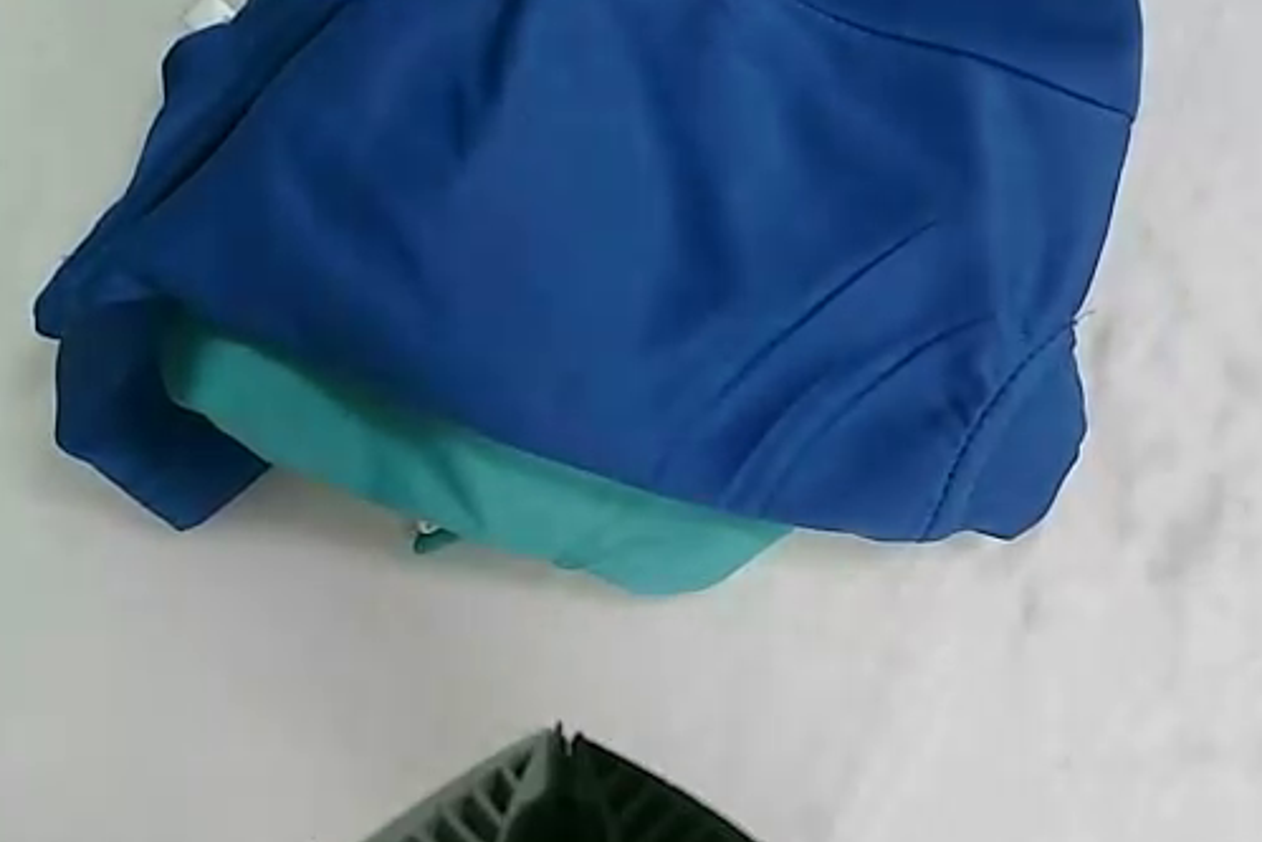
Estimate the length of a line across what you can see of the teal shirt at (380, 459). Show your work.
Real span: about 13.8 cm
Endpoints: (164, 383), (722, 580)
Span in the image = sqrt((722 - 164)^2 + (580 - 383)^2) = 592 px
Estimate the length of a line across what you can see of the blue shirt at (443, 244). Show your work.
Real span: about 22.8 cm
Endpoints: (82, 244), (1101, 244)
Span in the image = 1101 - 82 = 1019 px
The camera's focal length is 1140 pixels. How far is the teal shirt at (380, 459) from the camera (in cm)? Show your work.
Distance = focal length * real span / span in the image = 1140 * 13.8 / 592 = 26.6 cm
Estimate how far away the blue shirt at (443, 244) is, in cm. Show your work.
Distance = focal length * real span / span in the image = 1140 * 22.8 / 1019 = 25.5 cm
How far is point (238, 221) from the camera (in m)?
0.241
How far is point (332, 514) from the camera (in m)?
0.317
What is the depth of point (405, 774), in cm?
30.5
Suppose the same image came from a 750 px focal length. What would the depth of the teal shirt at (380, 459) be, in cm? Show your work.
Distance = focal length * real span / span in the image = 750 * 13.8 / 592 = 17.5 cm
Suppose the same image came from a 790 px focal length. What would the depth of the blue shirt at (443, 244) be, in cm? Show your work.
Distance = focal length * real span / span in the image = 790 * 22.8 / 1019 = 17.7 cm
